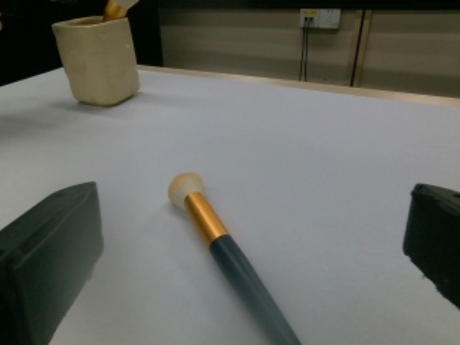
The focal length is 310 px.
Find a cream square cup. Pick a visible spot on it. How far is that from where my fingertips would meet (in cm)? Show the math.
Where the fingertips would meet: at (248, 190), depth ≈ 11.2 cm
Cream square cup: at (94, 42), depth ≈ 39.3 cm
Forward = object depth - fingertip depth = 39.3 - 11.2 = 28.1 cm
Right of the fingertips ≈ -17.2 cm
Down from the fingertips ≈ -17.1 cm
Total distance = √(forward² + right² + down²) = √(28.1² + (-17.2)² + (-17.1)²) = 37.1 cm
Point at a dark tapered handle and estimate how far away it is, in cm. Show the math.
Position in the image: (236, 266)
Edges: (243, 301), (264, 286)
Apparent size = √((264 - 243)² + (301 - 286)²) = 26 px
True size ≈ 1.4 cm
Depth = focal length × true size / apparent size = 310 × 1.4 / 26 = 16.7 cm
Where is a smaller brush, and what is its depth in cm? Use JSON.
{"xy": [187, 189], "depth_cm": 23.0}
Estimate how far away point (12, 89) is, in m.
0.539
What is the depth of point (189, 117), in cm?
39.7
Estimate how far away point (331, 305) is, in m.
0.168
